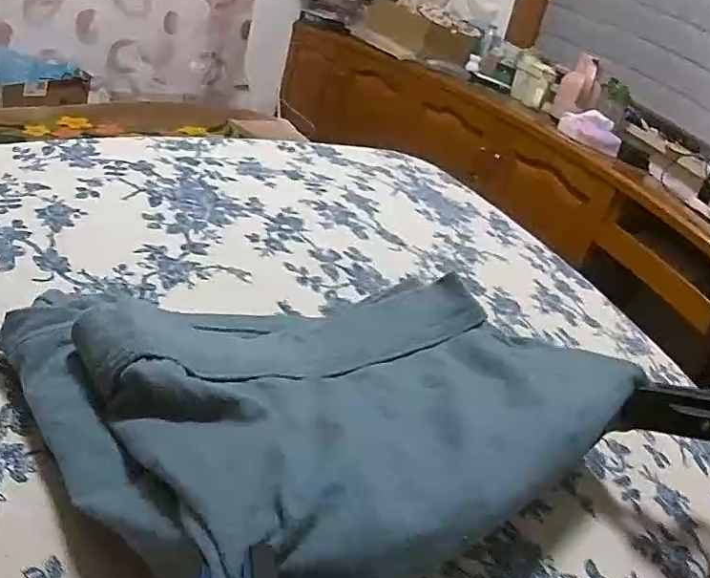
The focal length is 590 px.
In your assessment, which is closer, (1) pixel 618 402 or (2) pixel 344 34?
(1) pixel 618 402

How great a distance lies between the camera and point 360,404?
0.578ft

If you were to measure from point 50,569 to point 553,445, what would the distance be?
0.160 meters

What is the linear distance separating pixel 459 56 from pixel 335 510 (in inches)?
80.64

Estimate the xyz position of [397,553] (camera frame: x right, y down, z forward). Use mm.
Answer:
(12, 62, 131)

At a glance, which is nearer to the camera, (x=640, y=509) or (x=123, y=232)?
(x=640, y=509)

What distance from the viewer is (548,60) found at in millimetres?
1920

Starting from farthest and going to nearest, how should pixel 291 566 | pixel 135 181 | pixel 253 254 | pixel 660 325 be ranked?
1. pixel 660 325
2. pixel 135 181
3. pixel 253 254
4. pixel 291 566

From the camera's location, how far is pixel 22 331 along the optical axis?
196mm

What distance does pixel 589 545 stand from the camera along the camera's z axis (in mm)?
223

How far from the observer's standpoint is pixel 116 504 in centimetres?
14.0

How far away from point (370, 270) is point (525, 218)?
1.314m

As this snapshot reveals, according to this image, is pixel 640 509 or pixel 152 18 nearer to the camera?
pixel 640 509

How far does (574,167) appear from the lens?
144.2 cm

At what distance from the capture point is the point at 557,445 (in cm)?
18.0

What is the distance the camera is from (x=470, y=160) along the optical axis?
171.1 centimetres

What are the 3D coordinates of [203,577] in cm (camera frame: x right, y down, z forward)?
(-2.7, 5.3, 9.7)

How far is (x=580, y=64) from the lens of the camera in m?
1.653

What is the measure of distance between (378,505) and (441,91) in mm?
1794

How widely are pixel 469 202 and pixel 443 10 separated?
5.976ft

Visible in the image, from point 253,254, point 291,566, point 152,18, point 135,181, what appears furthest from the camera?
point 152,18

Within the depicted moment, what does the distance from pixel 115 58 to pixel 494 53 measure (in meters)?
1.343

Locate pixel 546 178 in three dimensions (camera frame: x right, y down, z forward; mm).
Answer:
(515, -310, 1512)
